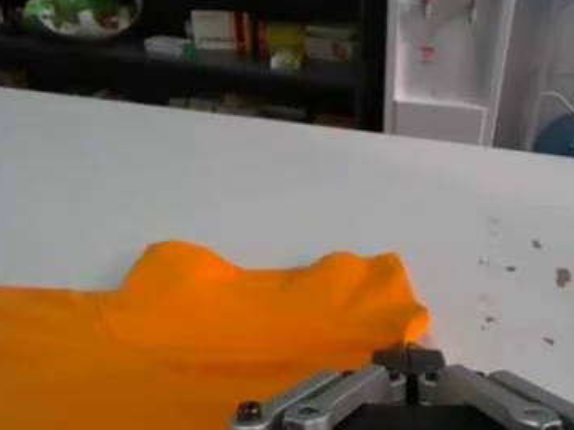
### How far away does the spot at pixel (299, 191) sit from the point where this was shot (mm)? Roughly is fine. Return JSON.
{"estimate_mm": 375}

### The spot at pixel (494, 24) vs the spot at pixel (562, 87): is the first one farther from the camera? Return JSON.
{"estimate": false}

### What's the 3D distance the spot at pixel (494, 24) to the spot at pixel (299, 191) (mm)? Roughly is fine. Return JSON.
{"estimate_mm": 1026}

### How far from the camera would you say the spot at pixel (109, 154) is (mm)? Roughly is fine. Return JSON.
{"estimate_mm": 437}

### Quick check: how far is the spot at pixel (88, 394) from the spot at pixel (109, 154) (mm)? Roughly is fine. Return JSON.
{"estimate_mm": 232}

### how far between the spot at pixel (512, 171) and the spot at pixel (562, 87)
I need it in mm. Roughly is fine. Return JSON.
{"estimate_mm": 1337}

